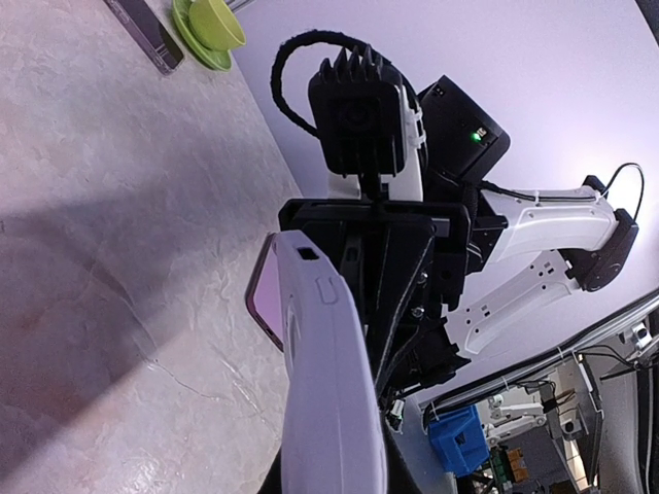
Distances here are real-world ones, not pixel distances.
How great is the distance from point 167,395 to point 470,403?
753 mm

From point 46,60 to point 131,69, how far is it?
0.356 ft

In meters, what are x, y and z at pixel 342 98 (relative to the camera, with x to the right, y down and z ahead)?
(0.004, -0.055, 0.127)

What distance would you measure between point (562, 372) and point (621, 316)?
0.20 metres

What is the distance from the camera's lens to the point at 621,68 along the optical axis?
551 millimetres

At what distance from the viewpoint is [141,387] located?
168mm

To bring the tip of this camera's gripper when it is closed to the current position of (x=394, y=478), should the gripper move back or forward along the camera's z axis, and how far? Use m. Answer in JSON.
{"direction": "back", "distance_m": 0.036}

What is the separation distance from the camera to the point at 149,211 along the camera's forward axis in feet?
0.79

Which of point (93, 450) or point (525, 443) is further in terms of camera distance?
point (525, 443)

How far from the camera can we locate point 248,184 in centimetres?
43.6

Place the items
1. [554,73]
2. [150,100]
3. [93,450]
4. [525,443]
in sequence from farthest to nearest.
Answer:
[525,443], [554,73], [150,100], [93,450]

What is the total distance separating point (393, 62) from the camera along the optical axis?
25.51 inches

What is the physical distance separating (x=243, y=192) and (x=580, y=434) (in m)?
0.94

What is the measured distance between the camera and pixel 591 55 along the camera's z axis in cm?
56.1

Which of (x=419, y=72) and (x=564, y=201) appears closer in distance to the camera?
(x=564, y=201)

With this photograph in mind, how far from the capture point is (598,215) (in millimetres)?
326

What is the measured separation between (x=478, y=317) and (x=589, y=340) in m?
0.43

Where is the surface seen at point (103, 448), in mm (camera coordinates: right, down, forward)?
(-105, 93, 127)

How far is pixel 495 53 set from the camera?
1.988 ft

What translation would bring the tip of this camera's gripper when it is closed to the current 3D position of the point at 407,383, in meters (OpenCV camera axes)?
(0.114, 0.154, 0.421)

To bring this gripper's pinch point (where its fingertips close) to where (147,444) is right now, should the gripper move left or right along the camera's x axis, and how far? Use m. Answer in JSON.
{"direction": "left", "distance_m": 0.095}

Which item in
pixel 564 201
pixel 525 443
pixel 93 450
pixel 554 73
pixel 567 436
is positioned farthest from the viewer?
pixel 525 443

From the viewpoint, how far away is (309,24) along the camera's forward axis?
0.66 meters

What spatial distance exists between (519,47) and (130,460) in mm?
836

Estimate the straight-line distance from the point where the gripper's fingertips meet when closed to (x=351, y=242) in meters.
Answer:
0.09

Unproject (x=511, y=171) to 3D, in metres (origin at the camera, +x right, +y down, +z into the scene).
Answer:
(0.359, -0.152, 0.653)
